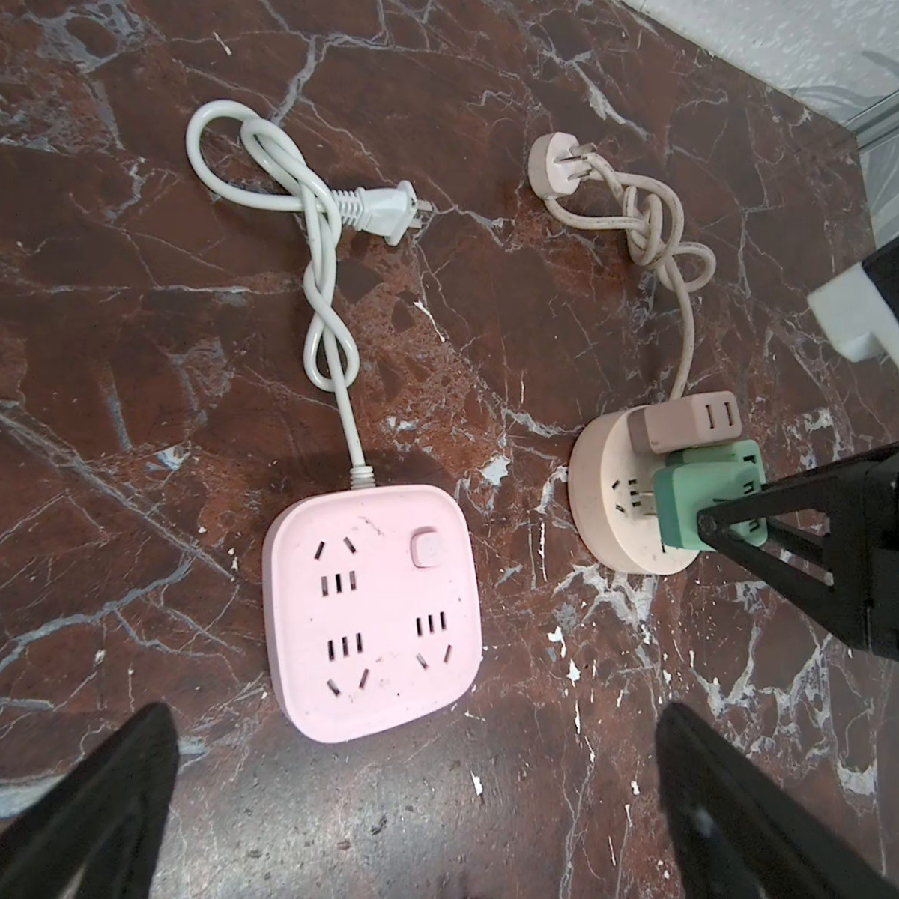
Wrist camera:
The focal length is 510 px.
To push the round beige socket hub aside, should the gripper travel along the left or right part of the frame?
right

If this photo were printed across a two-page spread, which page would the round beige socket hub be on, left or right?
right

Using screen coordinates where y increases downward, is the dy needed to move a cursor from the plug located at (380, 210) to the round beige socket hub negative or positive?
positive

